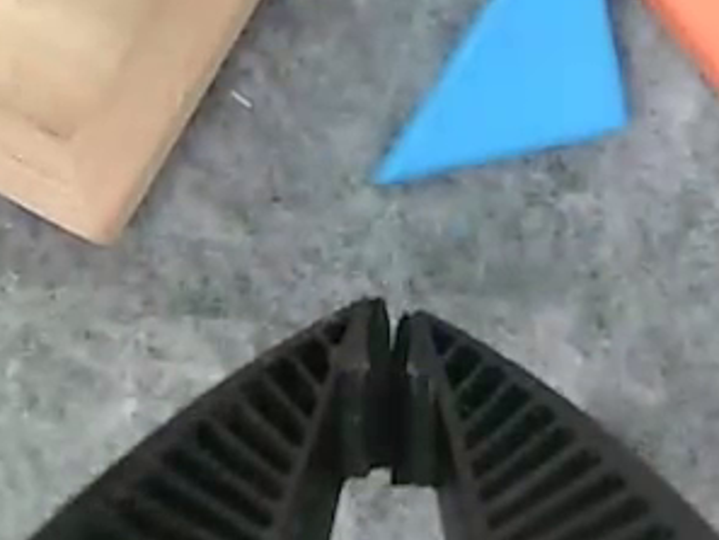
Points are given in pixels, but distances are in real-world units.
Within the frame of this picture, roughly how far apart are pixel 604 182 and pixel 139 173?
63 millimetres

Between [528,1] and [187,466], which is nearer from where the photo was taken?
[187,466]

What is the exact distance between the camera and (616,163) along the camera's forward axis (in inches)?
5.94

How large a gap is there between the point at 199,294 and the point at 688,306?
0.067 meters

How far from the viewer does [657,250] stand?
0.497 feet

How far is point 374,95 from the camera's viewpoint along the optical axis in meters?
0.150

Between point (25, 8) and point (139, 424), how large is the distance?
57 millimetres

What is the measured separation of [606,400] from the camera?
15.2 cm

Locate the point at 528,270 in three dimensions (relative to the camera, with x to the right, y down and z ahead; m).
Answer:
(0.023, 0.000, 0.151)

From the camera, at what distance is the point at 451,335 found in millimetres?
124

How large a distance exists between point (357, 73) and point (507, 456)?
6.3 cm

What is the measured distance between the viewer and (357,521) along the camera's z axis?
15.3 centimetres

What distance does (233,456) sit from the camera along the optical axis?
0.346 feet

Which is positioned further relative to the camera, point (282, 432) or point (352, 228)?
point (352, 228)

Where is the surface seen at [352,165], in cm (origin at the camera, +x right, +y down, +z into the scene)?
(-0.1, -1.4, 15.1)

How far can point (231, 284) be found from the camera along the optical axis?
0.497 feet

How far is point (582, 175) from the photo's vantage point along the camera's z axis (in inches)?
5.94

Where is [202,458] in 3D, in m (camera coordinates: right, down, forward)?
(-0.014, 0.017, 0.103)

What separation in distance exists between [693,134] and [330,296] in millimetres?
56

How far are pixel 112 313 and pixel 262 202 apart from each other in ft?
0.081
